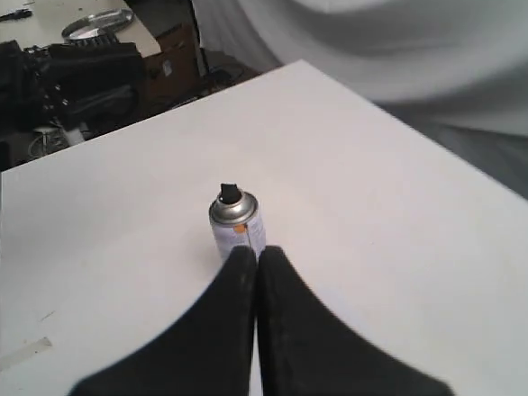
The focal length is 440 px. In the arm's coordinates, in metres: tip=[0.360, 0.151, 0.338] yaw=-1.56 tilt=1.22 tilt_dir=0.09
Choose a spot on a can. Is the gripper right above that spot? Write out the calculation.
Can: pixel (236, 221)
Going straight down, the gripper lands: below the picture
Gap right in the picture ≈ -0.063 m
Gap up in the picture ≈ 0.275 m
Picture right, in the arm's axes = (cos(yaw), sin(yaw)) = (cos(-1.56), sin(-1.56)) = (0.011, -1.000)
Picture up, in the arm's axes = (-sin(yaw), cos(yaw)) = (1.000, 0.011)
Move = gap right · picture right + gap up · picture up = -0.063 · (0.011, -1.000) + 0.275 · (1.000, 0.011) = (0.274, 0.066) m
Target = tip + move = (0.360, 0.151) + (0.274, 0.066) = (0.634, 0.217) m
Distance to move = √(0.274² + 0.066²) = 0.282 m
Lined up (within 0.02 m)? 0.282 ≥ 0.02, so no
